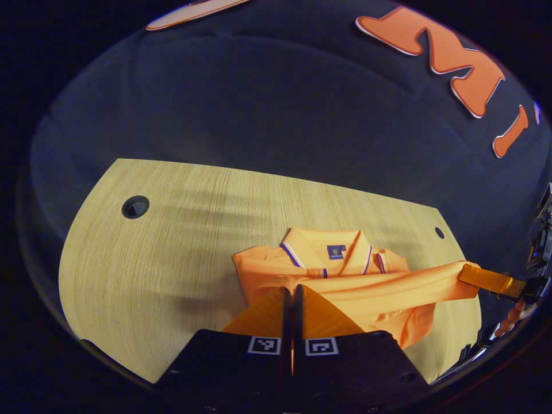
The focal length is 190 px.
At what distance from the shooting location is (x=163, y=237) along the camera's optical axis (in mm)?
253

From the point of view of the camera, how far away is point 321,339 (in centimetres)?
6.1

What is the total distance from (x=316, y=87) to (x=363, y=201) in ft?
1.14

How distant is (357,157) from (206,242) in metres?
0.35

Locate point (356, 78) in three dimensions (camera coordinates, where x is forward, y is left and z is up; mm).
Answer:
(202, -119, 234)

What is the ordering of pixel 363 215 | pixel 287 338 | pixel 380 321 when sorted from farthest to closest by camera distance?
pixel 363 215 > pixel 380 321 > pixel 287 338

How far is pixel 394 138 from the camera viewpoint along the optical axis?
300 mm

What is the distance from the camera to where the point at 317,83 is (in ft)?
0.73

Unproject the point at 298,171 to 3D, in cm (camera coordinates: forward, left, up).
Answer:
(41.5, -5.1, 9.5)

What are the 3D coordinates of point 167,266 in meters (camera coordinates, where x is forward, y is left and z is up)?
(0.223, 0.161, -0.096)

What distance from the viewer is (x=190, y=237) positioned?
0.882ft

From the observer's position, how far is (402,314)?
213mm

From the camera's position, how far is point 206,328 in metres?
0.17

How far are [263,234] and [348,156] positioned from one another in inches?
10.08

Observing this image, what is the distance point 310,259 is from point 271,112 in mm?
285

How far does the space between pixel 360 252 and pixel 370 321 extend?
14.8 centimetres

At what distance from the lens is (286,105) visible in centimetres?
26.4

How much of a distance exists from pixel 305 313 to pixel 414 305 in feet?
0.68

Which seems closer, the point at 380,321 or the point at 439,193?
the point at 380,321

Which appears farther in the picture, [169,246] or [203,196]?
[203,196]

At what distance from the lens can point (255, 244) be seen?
0.955 ft

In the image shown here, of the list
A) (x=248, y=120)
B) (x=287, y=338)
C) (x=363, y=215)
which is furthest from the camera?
(x=363, y=215)

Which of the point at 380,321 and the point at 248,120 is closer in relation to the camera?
the point at 380,321
